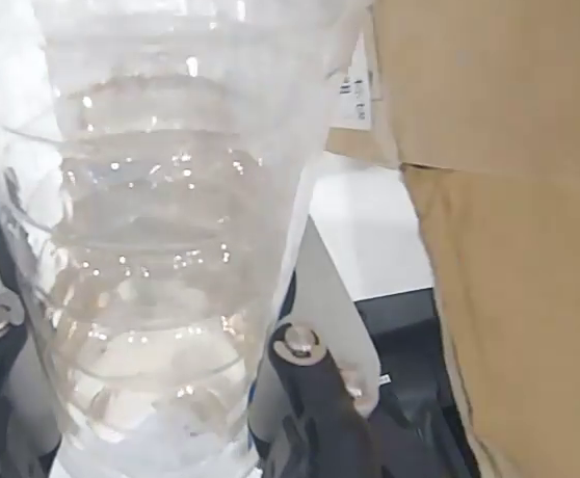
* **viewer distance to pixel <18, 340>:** 8.1cm.
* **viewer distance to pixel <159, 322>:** 9.0cm.
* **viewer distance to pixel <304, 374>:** 9.0cm.
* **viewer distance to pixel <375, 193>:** 36.9cm.
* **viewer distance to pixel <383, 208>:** 37.4cm.
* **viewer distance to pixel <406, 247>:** 38.6cm.
